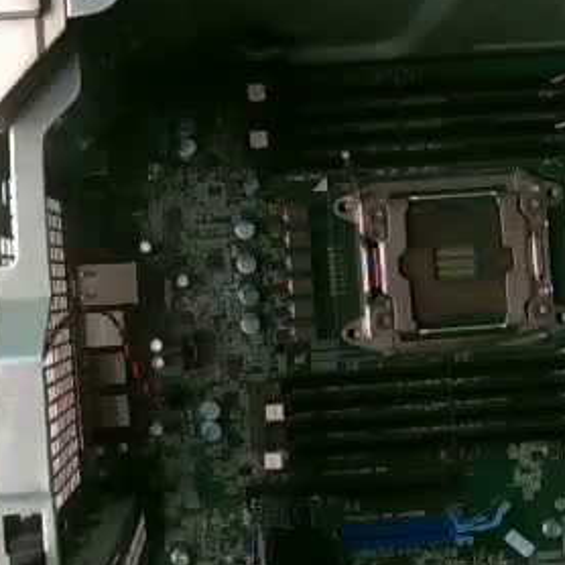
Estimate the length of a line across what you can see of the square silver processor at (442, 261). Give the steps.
Real span ≈ 8.3 cm
Edges: (362, 267), (548, 255)
Span in the image = √((548 − 362)² + (267 − 255)²) = 186 px
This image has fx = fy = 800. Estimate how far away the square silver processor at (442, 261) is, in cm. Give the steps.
Distance from the camera = focal length × real span ÷ span in the image = 800 × 8.3 ÷ 186 = 35.7 cm
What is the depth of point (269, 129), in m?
0.348
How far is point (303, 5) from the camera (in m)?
0.281
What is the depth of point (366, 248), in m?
0.352
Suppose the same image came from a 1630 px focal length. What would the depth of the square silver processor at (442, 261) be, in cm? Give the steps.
Distance from the camera = focal length × real span ÷ span in the image = 1630 × 8.3 ÷ 186 = 72.7 cm
